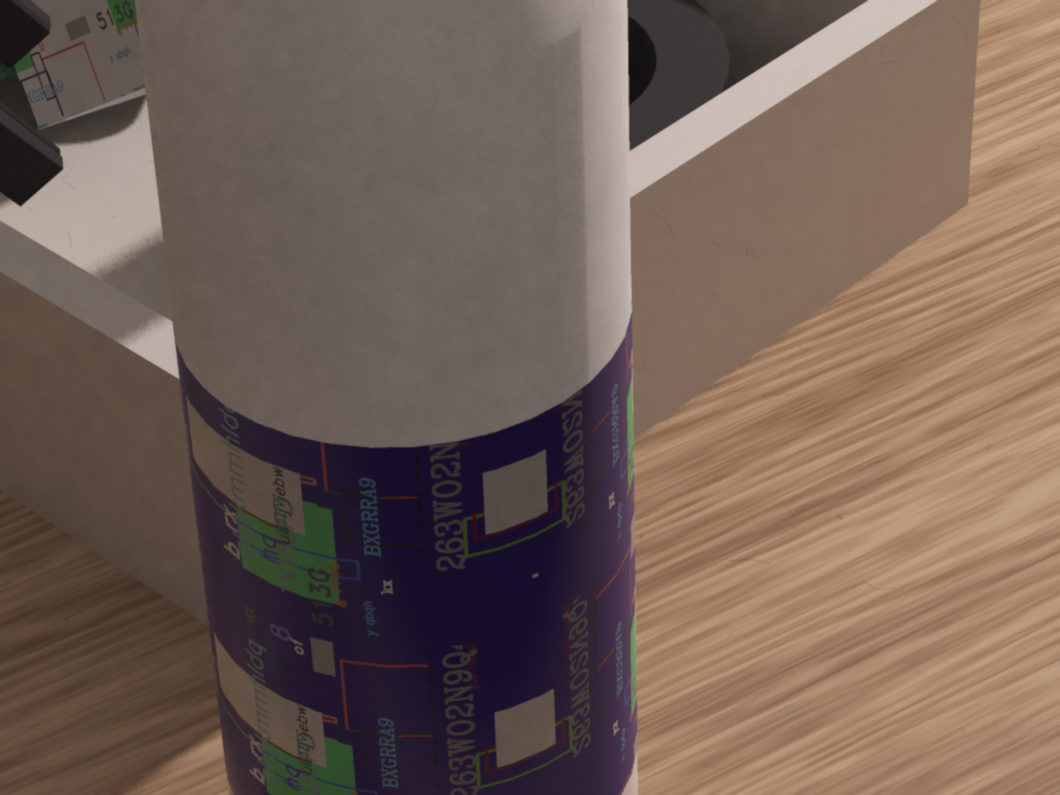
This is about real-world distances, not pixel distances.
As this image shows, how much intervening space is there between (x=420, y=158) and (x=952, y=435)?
314 mm

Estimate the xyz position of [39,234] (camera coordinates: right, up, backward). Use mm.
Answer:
(-136, 45, -927)

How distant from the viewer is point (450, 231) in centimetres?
57.8

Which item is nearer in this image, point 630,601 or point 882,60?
point 630,601

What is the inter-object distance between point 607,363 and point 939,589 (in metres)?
0.206

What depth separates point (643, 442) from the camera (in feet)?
2.794

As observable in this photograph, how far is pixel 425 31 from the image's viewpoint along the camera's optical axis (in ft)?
1.826

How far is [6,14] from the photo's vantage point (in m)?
0.672

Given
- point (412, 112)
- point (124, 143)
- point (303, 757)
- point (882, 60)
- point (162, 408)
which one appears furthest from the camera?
point (124, 143)

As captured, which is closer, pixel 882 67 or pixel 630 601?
pixel 630 601

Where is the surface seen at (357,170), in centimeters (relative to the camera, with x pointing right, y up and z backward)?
(-2.9, 3.9, -56.8)

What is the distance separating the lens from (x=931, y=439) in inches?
33.42

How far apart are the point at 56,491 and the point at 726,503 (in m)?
0.166

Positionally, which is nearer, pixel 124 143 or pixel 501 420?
pixel 501 420

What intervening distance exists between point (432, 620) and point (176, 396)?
149 mm

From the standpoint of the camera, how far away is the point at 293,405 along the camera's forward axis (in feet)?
1.982

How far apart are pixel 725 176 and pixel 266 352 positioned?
0.844 feet

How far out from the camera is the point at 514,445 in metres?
0.612

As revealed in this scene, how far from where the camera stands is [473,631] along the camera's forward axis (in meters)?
0.635

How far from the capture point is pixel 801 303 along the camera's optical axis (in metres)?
0.886

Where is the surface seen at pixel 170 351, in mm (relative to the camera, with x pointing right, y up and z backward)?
(-82, 11, -763)

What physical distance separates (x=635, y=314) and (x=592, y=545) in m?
0.193

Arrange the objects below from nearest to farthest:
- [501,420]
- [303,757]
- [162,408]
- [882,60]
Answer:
[501,420], [303,757], [162,408], [882,60]
